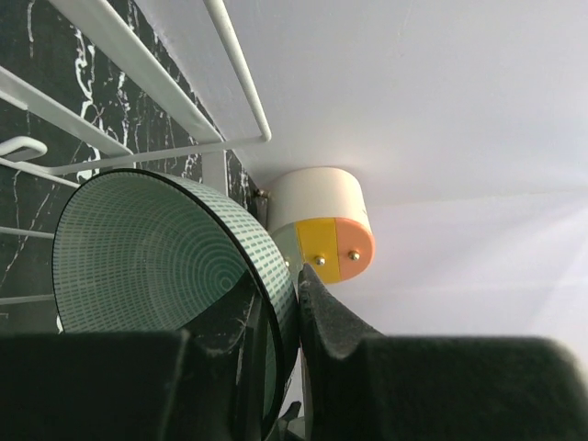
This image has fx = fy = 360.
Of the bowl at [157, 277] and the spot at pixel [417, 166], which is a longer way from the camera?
spot at pixel [417, 166]
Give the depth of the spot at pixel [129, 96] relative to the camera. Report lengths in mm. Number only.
320
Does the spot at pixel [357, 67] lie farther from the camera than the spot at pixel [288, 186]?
No
